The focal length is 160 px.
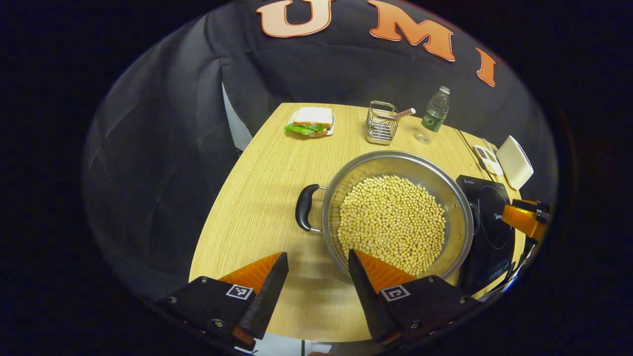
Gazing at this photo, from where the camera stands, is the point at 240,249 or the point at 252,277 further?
the point at 240,249

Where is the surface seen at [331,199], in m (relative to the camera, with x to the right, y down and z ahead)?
(0.022, 0.030, 0.223)

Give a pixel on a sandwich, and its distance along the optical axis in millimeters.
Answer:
[311,121], 366 millimeters

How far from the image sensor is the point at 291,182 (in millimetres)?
313

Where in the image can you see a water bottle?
(435, 114)

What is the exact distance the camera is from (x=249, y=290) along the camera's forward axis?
0.210 feet

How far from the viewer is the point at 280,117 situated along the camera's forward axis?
18.81 inches

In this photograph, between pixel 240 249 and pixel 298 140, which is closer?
pixel 240 249

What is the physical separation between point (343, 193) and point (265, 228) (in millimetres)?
152

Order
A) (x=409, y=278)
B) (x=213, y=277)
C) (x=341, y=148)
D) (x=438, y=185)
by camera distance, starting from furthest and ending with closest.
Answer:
1. (x=341, y=148)
2. (x=438, y=185)
3. (x=213, y=277)
4. (x=409, y=278)

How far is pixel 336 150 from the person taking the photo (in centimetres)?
37.0

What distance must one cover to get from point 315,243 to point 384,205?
0.143 meters

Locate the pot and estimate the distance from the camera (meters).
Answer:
(395, 217), 0.249 meters

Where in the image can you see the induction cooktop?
(487,217)

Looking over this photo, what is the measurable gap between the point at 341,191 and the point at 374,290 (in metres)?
0.200

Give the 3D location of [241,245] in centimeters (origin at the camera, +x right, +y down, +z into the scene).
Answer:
(-12.6, 12.5, 22.5)

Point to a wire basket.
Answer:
(382, 122)

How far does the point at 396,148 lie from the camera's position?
0.375 m

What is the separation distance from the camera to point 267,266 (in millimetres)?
107

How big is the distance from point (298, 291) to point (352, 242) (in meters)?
0.124

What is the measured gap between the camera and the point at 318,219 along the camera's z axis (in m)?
0.263

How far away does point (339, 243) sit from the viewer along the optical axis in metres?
0.228
